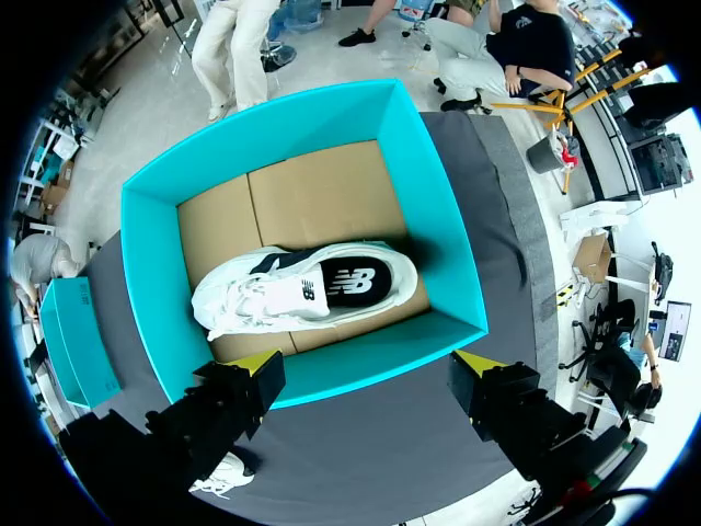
point [370, 467] depth - 34 cm
camera-to-point [459, 153] distance - 35 cm
point [174, 335] z-depth - 21 cm
depth reading for point [380, 143] - 32 cm
measured distance point [275, 438] to point [297, 349] - 20 cm
depth difference (point [275, 438] farther than point [278, 275]) - 9 cm
